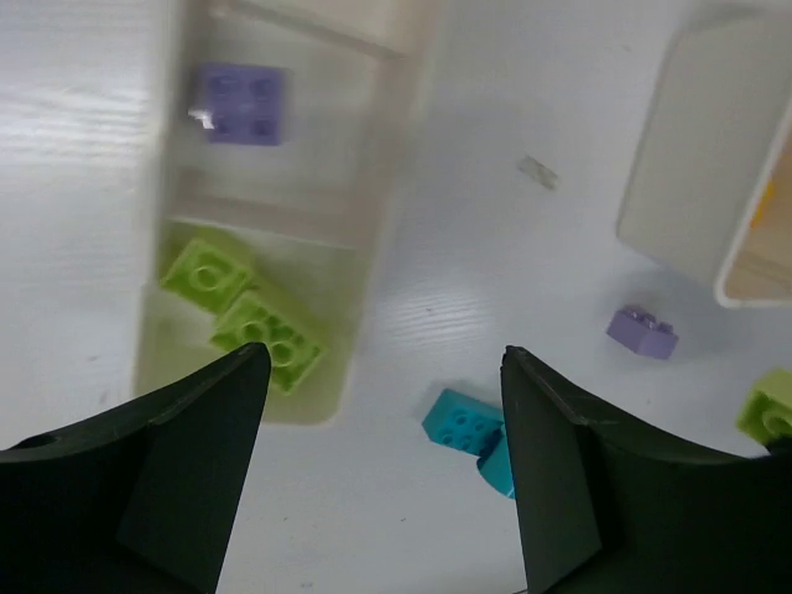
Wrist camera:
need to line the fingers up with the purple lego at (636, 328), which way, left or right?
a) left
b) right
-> b)
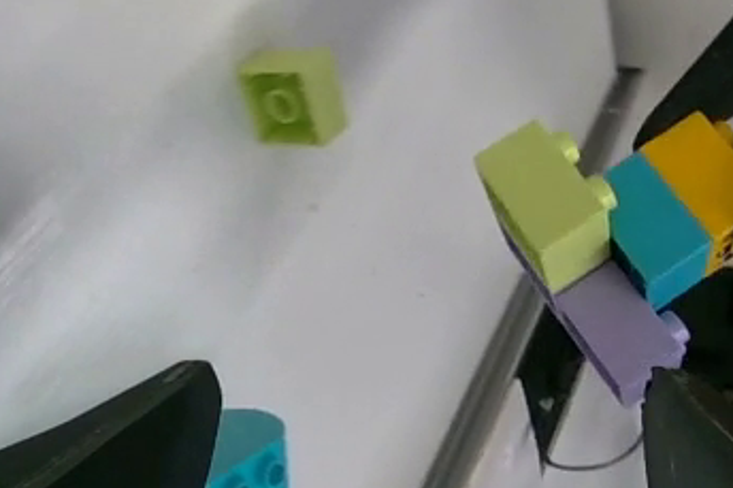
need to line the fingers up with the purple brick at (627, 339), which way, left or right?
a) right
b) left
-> a)
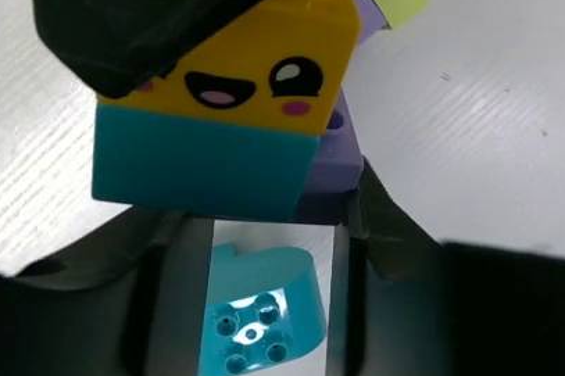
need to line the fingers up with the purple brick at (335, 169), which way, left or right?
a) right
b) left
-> a)
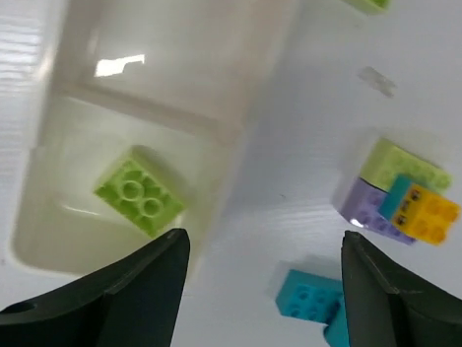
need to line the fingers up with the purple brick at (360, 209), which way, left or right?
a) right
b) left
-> a)
